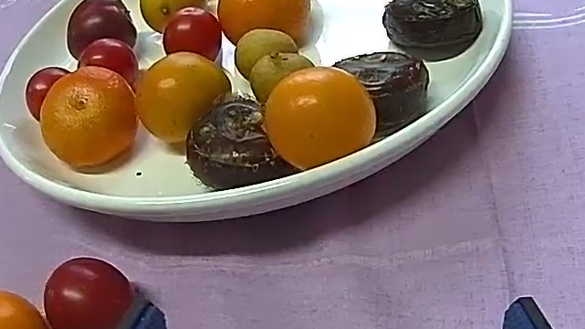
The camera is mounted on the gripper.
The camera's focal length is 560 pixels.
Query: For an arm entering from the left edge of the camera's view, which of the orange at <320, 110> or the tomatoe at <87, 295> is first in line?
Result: the tomatoe
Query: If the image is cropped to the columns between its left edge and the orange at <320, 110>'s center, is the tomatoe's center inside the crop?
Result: yes
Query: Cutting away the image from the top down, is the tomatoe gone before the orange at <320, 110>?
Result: no
